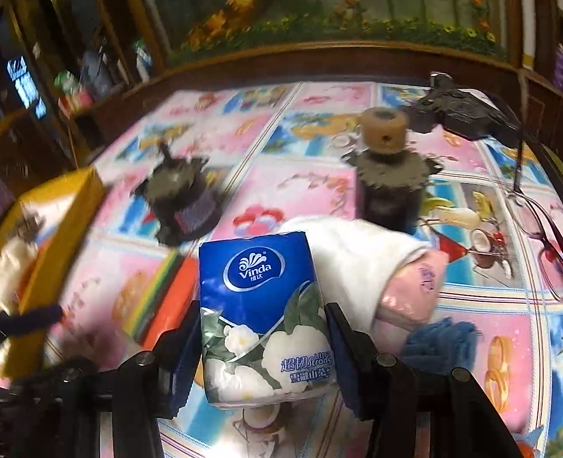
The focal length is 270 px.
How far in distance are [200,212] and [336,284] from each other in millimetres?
137

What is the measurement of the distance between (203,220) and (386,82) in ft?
1.529

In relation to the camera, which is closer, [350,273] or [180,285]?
[350,273]

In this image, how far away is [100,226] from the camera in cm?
29.5

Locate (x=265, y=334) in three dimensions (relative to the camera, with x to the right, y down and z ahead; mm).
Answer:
(-6, 40, 96)

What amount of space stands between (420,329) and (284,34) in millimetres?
1307

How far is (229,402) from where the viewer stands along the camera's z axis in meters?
0.082

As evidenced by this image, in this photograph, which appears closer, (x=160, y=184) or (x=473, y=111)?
(x=160, y=184)

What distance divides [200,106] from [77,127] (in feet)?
6.188

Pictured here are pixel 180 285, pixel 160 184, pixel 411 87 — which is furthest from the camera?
pixel 411 87

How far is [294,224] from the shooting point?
0.600ft

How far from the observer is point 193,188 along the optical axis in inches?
8.43

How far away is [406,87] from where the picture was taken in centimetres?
42.8

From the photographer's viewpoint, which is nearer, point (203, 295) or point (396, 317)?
point (203, 295)

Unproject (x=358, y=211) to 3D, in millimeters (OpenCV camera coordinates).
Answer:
(63, -14, 214)

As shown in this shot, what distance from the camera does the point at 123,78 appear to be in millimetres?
1292

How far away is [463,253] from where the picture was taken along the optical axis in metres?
0.182

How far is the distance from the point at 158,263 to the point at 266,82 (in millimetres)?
503

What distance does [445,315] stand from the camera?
0.154m

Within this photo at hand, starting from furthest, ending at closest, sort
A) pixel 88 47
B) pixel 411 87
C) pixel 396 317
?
pixel 88 47, pixel 411 87, pixel 396 317

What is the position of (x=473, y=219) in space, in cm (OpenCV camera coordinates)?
(17.9, -1.0, 20.2)

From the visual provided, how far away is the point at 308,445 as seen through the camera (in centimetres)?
11.6

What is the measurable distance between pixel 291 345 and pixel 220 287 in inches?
1.46
